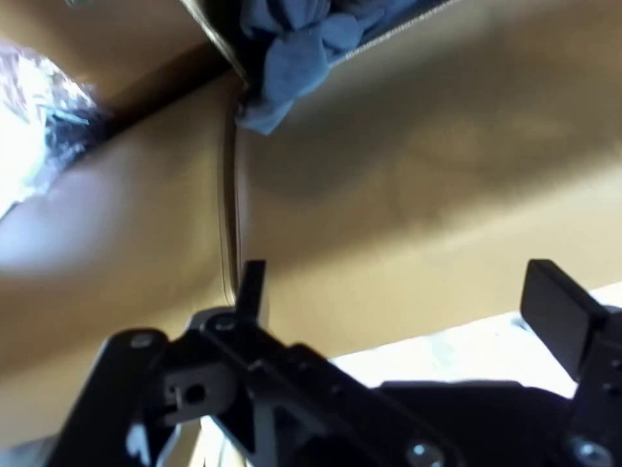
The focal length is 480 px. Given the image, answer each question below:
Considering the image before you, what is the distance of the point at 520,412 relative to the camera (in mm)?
88

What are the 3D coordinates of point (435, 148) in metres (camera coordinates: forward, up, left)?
(0.414, 0.074, -0.108)

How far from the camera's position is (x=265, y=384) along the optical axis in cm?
9.1

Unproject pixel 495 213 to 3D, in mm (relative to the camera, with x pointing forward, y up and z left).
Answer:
(371, 15, -144)

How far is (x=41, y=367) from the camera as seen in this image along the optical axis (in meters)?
0.60

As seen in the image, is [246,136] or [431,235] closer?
[431,235]

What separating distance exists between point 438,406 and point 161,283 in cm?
48.4

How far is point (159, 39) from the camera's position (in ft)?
2.38

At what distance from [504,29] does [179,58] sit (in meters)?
0.50

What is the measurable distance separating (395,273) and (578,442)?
0.34m

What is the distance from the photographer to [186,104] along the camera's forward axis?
0.70 meters

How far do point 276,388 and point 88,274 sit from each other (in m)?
0.59

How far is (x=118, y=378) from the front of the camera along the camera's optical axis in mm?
95

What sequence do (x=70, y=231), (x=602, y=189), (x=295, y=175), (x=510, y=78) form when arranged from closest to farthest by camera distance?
(x=602, y=189) < (x=510, y=78) < (x=295, y=175) < (x=70, y=231)

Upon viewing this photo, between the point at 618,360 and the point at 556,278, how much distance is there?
5.0 centimetres

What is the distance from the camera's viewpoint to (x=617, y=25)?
37.1cm

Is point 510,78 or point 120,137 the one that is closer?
point 510,78

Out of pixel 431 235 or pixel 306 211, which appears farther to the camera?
pixel 306 211

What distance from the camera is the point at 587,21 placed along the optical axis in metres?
0.39

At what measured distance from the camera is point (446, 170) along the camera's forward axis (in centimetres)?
39.8

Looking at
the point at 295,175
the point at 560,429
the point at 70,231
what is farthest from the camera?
the point at 70,231

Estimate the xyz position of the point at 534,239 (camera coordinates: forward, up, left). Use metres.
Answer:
(0.371, -0.004, -0.174)

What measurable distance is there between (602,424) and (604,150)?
32.5cm
